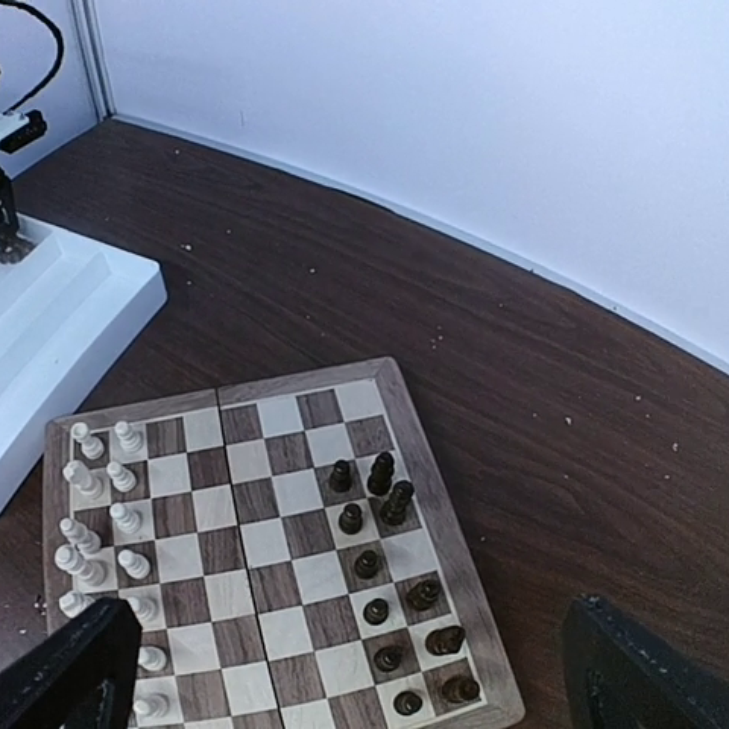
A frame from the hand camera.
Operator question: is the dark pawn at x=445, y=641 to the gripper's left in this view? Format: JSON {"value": false}
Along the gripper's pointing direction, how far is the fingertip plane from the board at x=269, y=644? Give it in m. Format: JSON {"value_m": 0.124}
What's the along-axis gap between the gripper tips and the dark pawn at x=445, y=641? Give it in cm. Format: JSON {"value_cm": 10.9}
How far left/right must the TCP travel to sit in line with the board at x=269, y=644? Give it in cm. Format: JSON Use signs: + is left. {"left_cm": 4.6}
